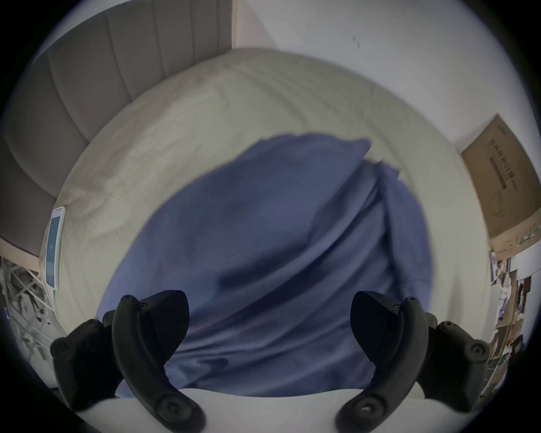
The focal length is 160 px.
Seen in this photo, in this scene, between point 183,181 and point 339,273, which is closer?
point 339,273

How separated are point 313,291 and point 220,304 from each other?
82 millimetres

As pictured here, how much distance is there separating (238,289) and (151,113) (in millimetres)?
357

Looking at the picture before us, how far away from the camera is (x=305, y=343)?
115 millimetres

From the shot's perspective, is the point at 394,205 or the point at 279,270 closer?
the point at 279,270

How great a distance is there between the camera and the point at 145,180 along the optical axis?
0.530 feet

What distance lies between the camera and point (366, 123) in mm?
259

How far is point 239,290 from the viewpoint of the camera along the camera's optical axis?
0.125 m

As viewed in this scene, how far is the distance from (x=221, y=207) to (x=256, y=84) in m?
0.310

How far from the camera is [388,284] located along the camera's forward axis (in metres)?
0.132

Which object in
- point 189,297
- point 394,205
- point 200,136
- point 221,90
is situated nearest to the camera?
point 189,297

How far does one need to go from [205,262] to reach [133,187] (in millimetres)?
150

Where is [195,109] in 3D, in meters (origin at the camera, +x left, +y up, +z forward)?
(0.132, 0.191, 0.222)

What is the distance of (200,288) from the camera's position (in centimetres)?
12.3

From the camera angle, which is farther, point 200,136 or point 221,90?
point 221,90

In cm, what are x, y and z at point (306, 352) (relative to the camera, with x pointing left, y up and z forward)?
(-3.3, -12.6, 11.1)

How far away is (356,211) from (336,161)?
59mm

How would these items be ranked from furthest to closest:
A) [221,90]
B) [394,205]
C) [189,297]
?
[221,90]
[394,205]
[189,297]

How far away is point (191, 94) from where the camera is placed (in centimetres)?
24.6

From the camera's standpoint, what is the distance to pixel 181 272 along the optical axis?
0.125 metres

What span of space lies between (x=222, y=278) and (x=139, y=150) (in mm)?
231

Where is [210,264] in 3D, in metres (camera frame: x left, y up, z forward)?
(0.052, -0.040, 0.127)

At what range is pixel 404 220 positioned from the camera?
0.482 ft
